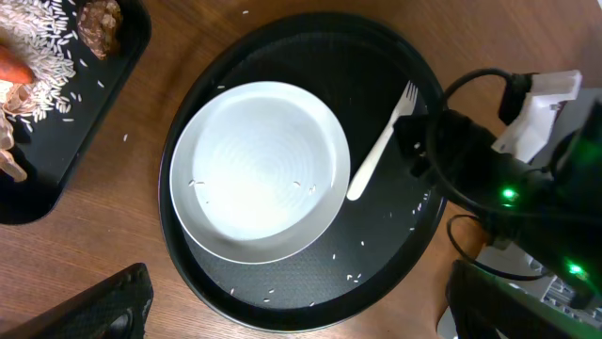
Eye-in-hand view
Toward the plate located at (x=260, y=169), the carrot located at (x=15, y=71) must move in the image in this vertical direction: down.
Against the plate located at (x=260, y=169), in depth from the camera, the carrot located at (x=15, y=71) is closer.
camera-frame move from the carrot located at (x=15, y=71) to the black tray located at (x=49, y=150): 0.1 cm right, 5.5 cm down and 2.7 cm forward
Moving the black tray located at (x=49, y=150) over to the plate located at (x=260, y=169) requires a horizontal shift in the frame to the right.
